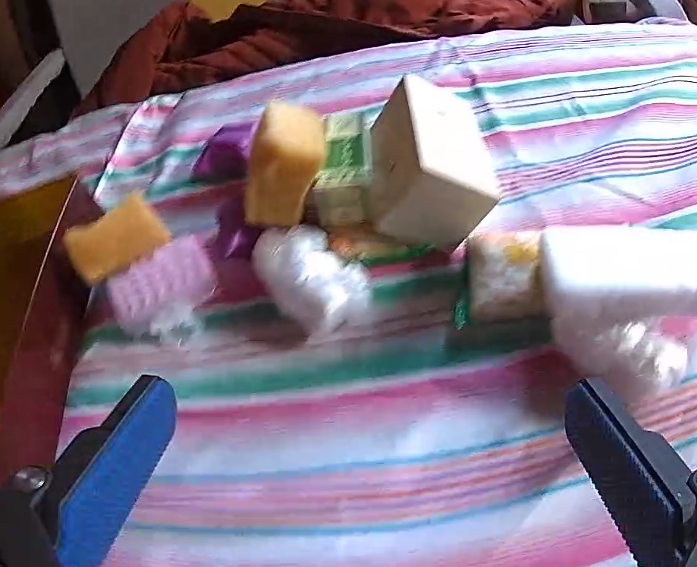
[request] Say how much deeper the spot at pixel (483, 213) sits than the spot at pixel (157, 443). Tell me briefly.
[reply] 146mm farther.
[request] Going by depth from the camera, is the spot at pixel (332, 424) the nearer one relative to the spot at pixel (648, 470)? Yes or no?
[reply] no
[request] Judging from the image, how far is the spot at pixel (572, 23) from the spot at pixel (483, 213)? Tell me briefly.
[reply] Somewhere around 520mm.
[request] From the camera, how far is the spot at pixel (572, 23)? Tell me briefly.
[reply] It's roughly 550mm from the lens.
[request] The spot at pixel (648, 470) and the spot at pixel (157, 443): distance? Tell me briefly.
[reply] Around 108mm.
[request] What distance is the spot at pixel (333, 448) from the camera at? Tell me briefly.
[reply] About 219mm.
